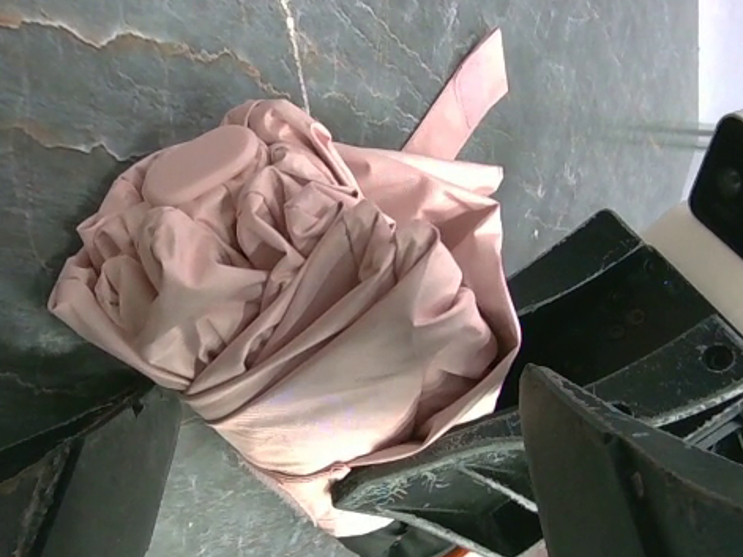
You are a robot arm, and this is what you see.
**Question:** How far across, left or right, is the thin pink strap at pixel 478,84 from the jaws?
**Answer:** Right: 53 mm.

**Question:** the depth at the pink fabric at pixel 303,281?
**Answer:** 118 mm.

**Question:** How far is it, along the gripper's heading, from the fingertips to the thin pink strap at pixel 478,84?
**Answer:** 147 mm.

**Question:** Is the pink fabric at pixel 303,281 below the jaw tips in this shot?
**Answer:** No.

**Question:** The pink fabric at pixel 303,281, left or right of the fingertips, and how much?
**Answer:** Left: 7 mm.

